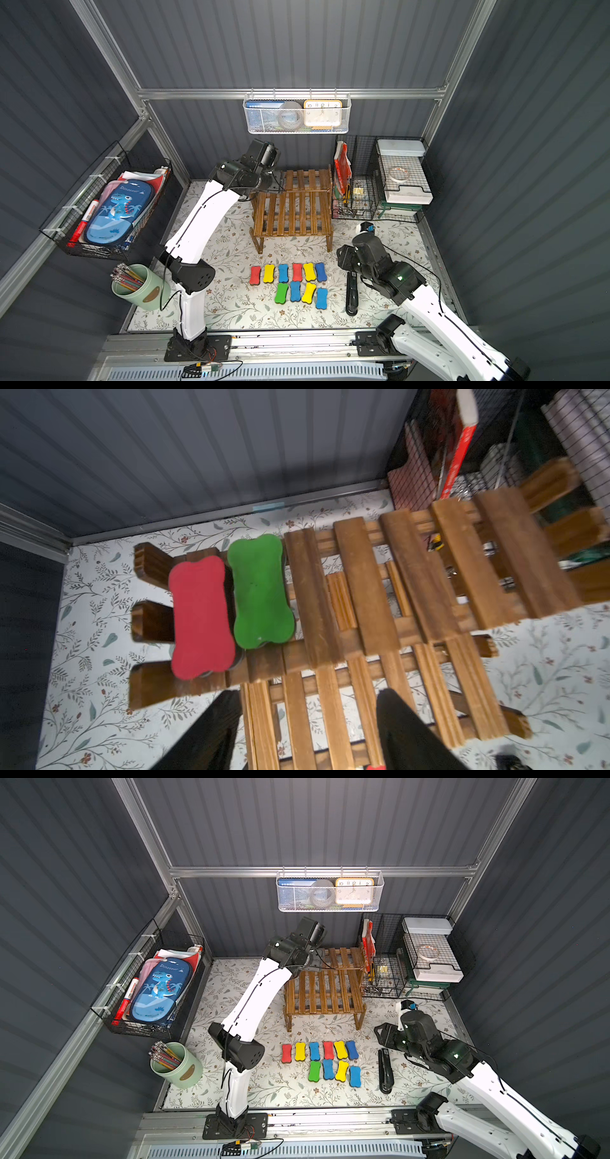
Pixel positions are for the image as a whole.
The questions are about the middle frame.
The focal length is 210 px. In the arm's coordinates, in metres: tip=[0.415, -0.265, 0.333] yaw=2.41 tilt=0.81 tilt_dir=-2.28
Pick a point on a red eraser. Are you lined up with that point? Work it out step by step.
Red eraser: at (201, 617)
Going straight down, the gripper lands at: (307, 675)
Gap right in the image ~ -0.065 m
Gap up in the image ~ 0.040 m
Image right, in the arm's axes = (cos(yaw), sin(yaw)) = (cos(2.41), sin(2.41)) = (-0.744, 0.668)
Image up, in the arm's axes = (-sin(yaw), cos(yaw)) = (-0.668, -0.744)
Move = gap right * image right + gap up * image up = -0.065 * (-0.744, 0.668) + 0.040 * (-0.668, -0.744) = (0.022, -0.073) m
Goal = tip + move = (0.415, -0.265) + (0.022, -0.073) = (0.437, -0.338) m
Length of the move = sqrt(0.022**2 + (-0.073)**2) = 0.076 m
Lined up (within 0.02 m)? 0.076 >= 0.02, so no
